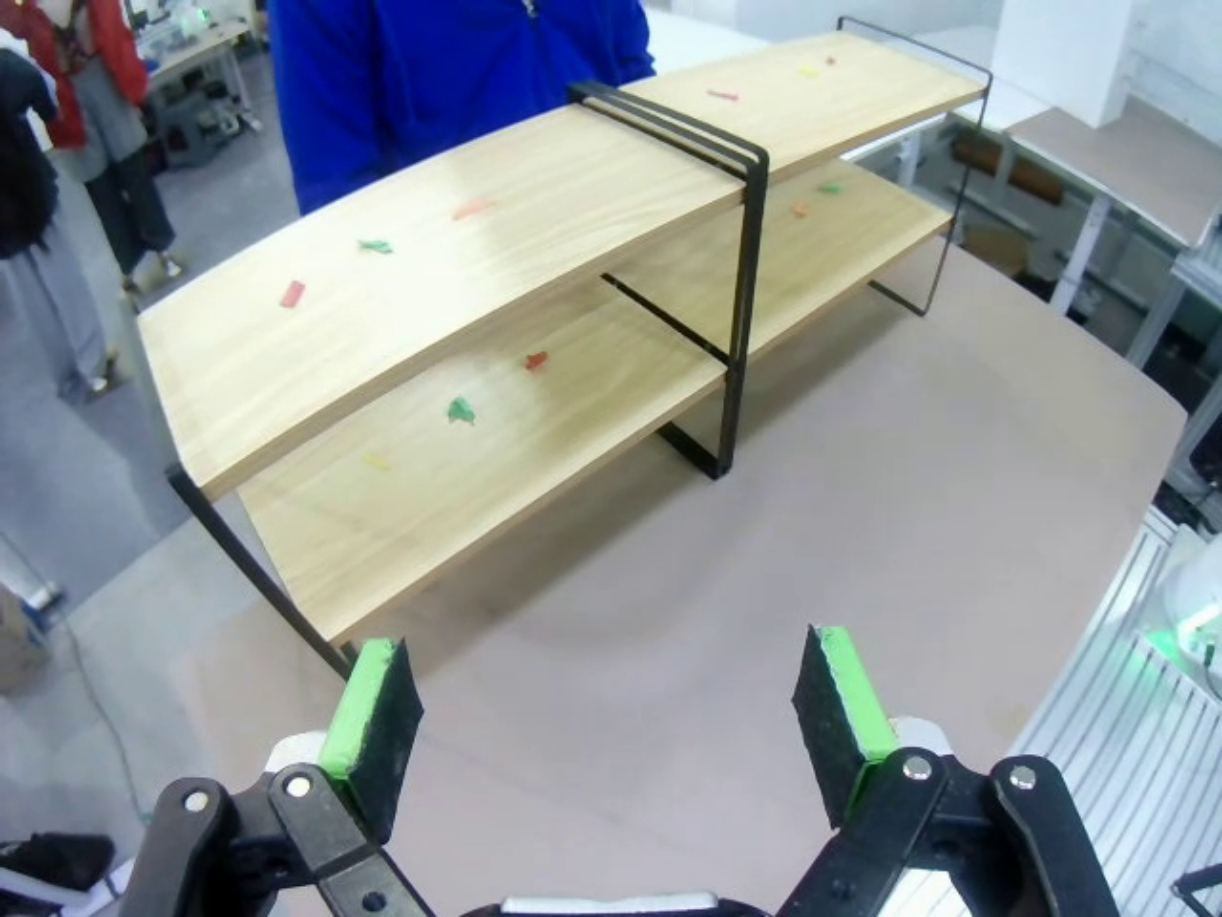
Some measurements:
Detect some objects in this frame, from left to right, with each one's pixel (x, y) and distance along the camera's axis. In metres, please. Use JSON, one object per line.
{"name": "white table", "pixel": [216, 42], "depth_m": 2.341}
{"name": "white table", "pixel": [606, 686], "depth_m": 0.585}
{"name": "cardboard box", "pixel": [1007, 251], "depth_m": 2.127}
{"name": "white table", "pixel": [1146, 161], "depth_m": 1.432}

